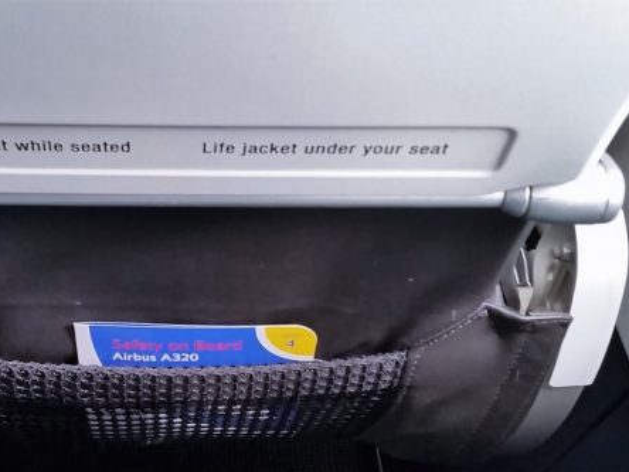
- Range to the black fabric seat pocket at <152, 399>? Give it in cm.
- 71.2 cm.
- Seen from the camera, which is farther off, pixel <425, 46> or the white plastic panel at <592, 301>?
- The white plastic panel at <592, 301>.
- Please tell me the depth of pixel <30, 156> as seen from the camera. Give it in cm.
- 59.8 cm.
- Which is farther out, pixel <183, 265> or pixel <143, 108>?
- Pixel <183, 265>.
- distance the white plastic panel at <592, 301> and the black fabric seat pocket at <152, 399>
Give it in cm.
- 22.5 cm.
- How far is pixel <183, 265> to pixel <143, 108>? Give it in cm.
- 10.8 cm.
